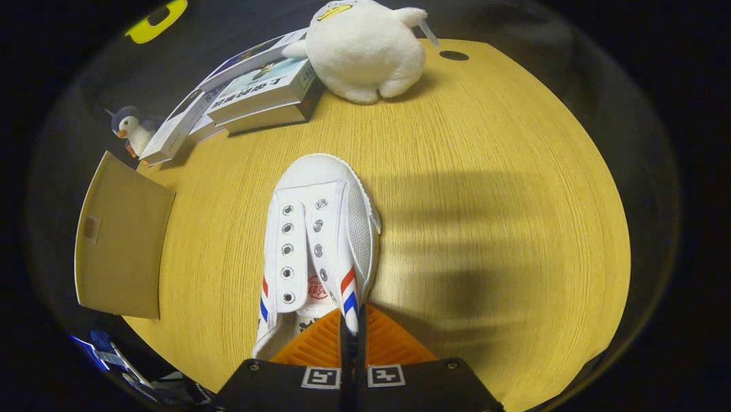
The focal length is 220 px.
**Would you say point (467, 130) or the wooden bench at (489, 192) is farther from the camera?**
Point (467, 130)

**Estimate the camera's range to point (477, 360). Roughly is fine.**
12 cm

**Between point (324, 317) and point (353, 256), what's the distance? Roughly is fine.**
5 cm

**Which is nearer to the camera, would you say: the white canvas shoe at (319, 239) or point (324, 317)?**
Point (324, 317)

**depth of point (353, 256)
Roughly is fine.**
13 cm

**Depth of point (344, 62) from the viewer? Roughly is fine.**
19 cm

